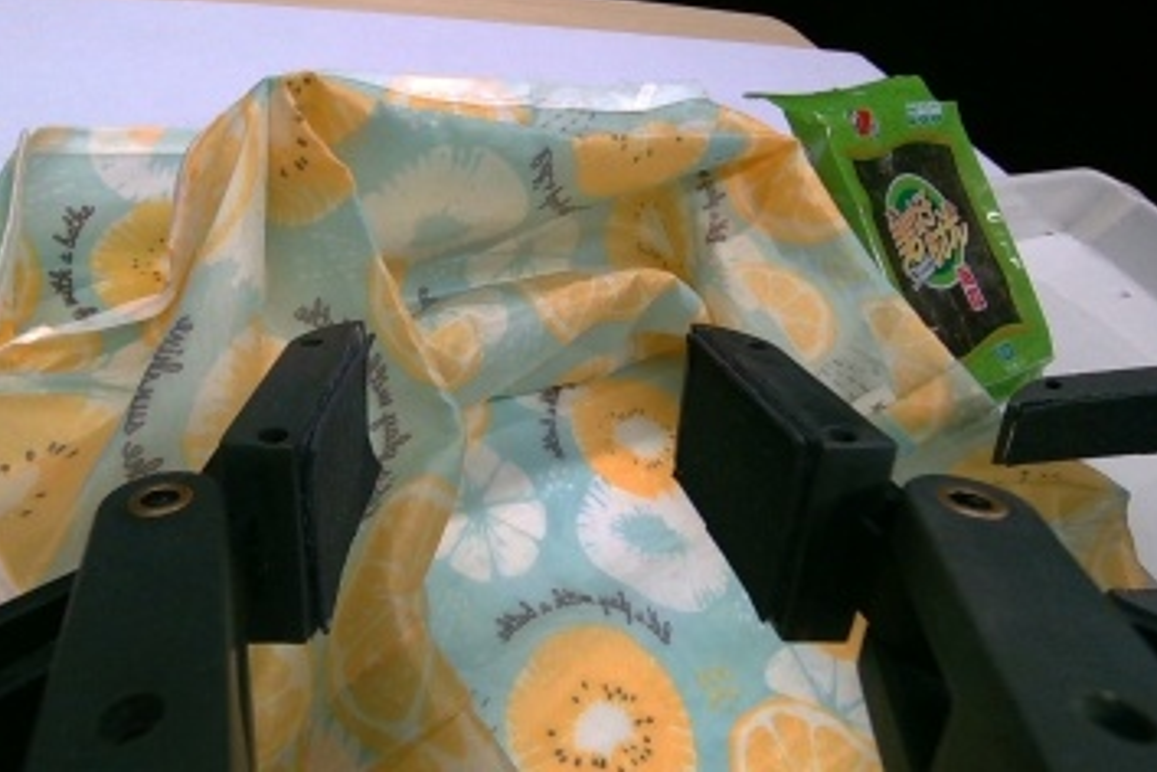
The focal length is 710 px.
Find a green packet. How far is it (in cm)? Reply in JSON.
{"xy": [880, 135], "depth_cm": 28.4}
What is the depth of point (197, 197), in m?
0.137
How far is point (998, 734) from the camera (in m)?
0.053
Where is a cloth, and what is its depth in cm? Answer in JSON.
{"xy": [531, 224], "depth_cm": 18.3}
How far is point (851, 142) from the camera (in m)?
0.278
